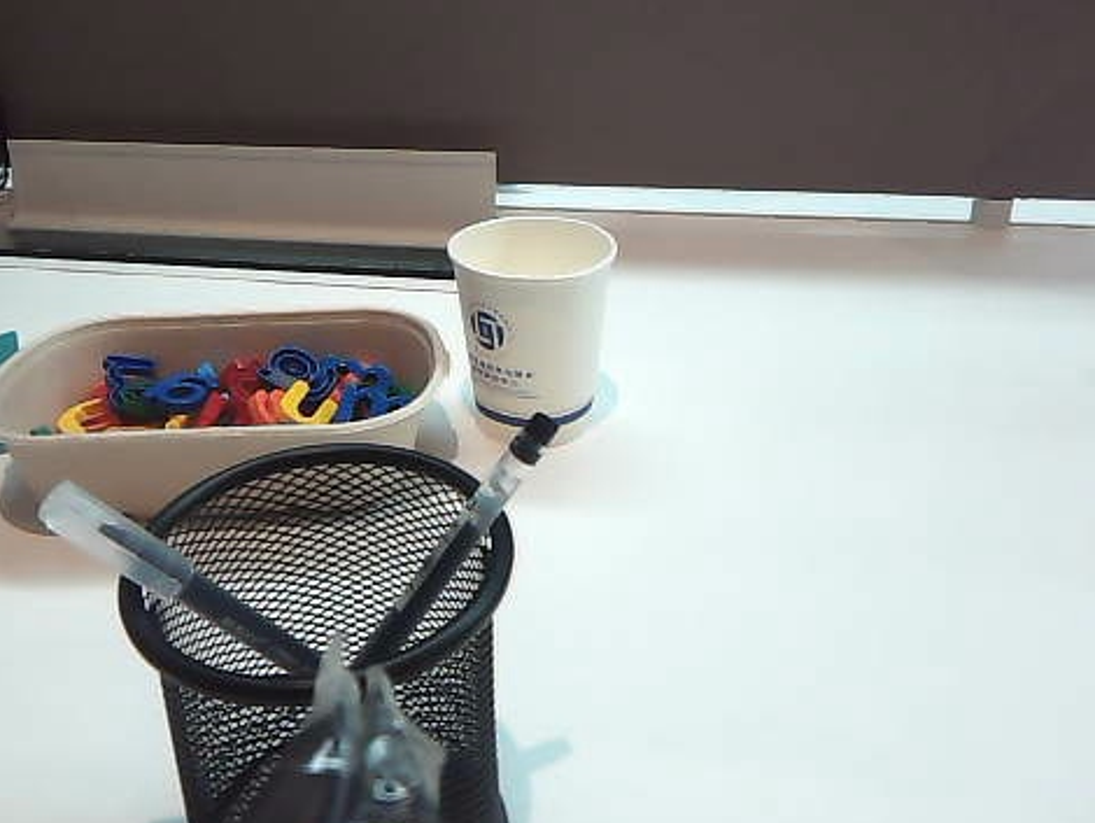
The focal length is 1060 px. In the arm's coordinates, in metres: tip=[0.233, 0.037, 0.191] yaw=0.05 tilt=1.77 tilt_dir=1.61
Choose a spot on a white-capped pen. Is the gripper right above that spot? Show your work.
White-capped pen: at (157, 563)
Going straight down, the gripper lands: below the picture
Offset right in the picture ≈ -0.062 m
Offset up in the picture ≈ 0.119 m
Picture right, in the arm's axes = (cos(yaw), sin(yaw)) = (cos(0.05), sin(0.05)) = (0.999, 0.050)
Picture up, in the arm's axes = (-sin(yaw), cos(yaw)) = (-0.050, 0.999)
Move = offset right × picture right + offset up × picture up = -0.062 × (0.999, 0.050) + 0.119 × (-0.050, 0.999) = (-0.068, 0.116) m
Target = tip + move = (0.233, 0.037) + (-0.068, 0.116) = (0.165, 0.153) m
Length of the move = √((-0.068)² + 0.116²) = 0.134 m
Lined up (within 0.02 m)? 0.134 ≥ 0.02, so no
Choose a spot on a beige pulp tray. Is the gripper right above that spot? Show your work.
Beige pulp tray: at (215, 397)
Going straight down, the gripper lands: below the picture
Offset right in the picture ≈ -0.108 m
Offset up in the picture ≈ 0.336 m
Picture right, in the arm's axes = (cos(yaw), sin(yaw)) = (cos(0.05), sin(0.05)) = (0.999, 0.050)
Picture up, in the arm's axes = (-sin(yaw), cos(yaw)) = (-0.050, 0.999)
Move = offset right × picture right + offset up × picture up = -0.108 × (0.999, 0.050) + 0.336 × (-0.050, 0.999) = (-0.125, 0.330) m
Target = tip + move = (0.233, 0.037) + (-0.125, 0.330) = (0.108, 0.367) m
Length of the move = √((-0.125)² + 0.330²) = 0.353 m
Lined up (within 0.02 m)? 0.353 ≥ 0.02, so no
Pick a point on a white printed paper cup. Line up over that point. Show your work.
White printed paper cup: at (530, 320)
Going straight down, the gripper lands: below the picture
Offset right in the picture ≈ 0.028 m
Offset up in the picture ≈ 0.327 m
Picture right, in the arm's axes = (cos(yaw), sin(yaw)) = (cos(0.05), sin(0.05)) = (0.999, 0.050)
Picture up, in the arm's axes = (-sin(yaw), cos(yaw)) = (-0.050, 0.999)
Move = offset right × picture right + offset up × picture up = 0.028 × (0.999, 0.050) + 0.327 × (-0.050, 0.999) = (0.012, 0.328) m
Target = tip + move = (0.233, 0.037) + (0.012, 0.328) = (0.245, 0.365) m
Length of the move = √(0.012² + 0.328²) = 0.328 m
Lined up before the move (within 0.02 m)? 0.328 ≥ 0.02, so no
